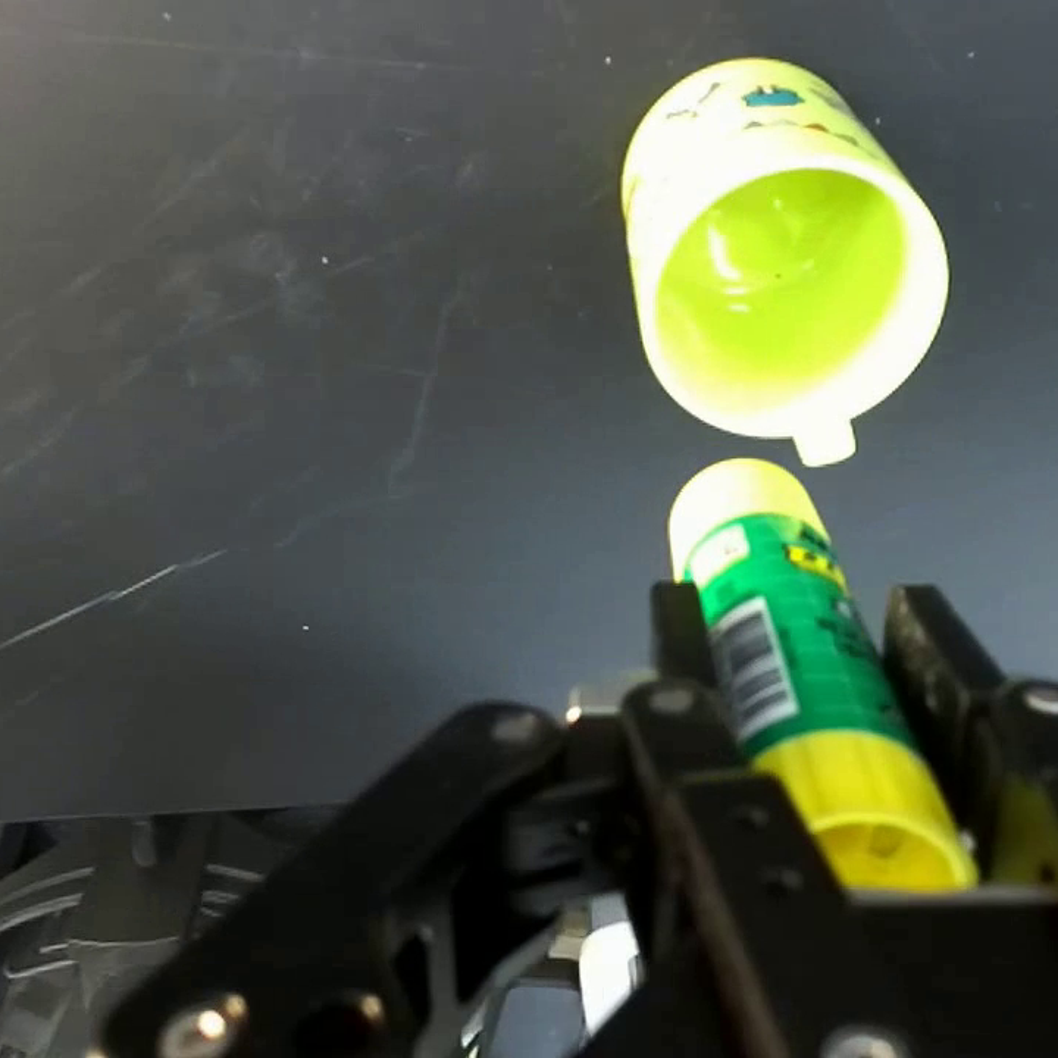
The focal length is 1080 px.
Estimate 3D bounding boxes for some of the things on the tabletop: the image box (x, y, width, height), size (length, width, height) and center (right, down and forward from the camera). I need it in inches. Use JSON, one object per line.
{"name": "yellow plastic cup", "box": [622, 59, 326, 407], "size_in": [3.7, 3.6, 3.9], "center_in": [2.9, -3.6, 13.2]}

